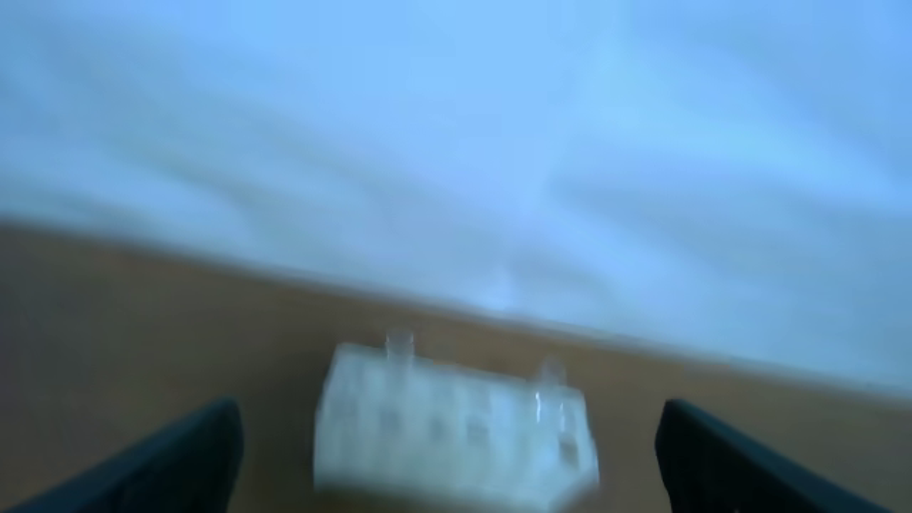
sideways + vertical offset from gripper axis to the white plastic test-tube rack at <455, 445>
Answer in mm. Left by 3 millimeters / down by 169 millimeters
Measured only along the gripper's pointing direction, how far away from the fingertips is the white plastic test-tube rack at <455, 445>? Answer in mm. Approximately 143 millimeters
